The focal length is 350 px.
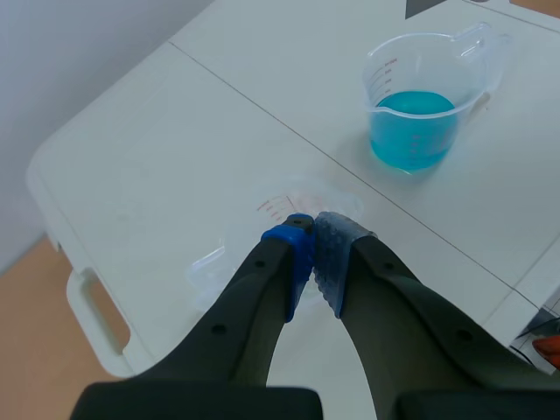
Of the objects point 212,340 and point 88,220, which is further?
point 88,220

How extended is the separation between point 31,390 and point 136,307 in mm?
413

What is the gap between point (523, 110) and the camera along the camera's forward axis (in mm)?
318

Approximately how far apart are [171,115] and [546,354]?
1.894ft

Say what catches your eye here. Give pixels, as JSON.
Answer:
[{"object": "blue beaker", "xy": [419, 105]}]

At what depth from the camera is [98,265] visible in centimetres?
35.8

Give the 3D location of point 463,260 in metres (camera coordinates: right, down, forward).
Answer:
(0.146, 0.035, 0.276)

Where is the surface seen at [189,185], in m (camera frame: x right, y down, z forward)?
(-0.102, -0.035, 0.375)

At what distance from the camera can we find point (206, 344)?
65mm

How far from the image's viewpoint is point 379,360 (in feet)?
0.295

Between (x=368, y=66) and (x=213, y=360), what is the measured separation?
28.4 cm

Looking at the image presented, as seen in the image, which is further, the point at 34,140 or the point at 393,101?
the point at 34,140

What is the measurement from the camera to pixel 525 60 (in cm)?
34.0

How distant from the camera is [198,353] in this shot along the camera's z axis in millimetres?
63

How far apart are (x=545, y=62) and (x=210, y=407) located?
1.416 feet

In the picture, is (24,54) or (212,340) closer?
(212,340)

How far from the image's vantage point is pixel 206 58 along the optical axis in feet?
1.492

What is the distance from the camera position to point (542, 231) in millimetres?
270
